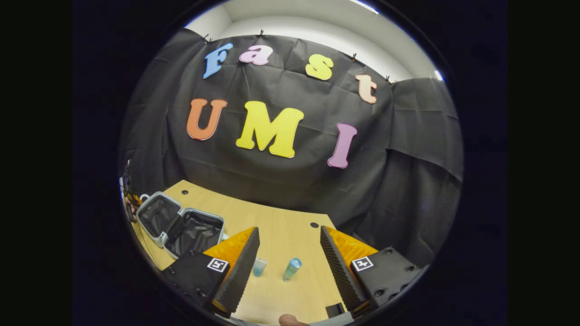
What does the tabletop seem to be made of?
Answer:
The tabletop seems to be made of light wood or a wood-look laminate.
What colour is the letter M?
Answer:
The letter M is yellow.
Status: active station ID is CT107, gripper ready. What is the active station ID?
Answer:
The active station ID is CT107.
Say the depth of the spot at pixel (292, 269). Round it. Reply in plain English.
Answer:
Approximately 30 cm.
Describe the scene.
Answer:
A fisheye view shows a gripper's two jaws over a table with two small bluish items and an open case on it. Behind the table hangs a dark cloth backdrop with large colourful letters spelling "Fast UMI".
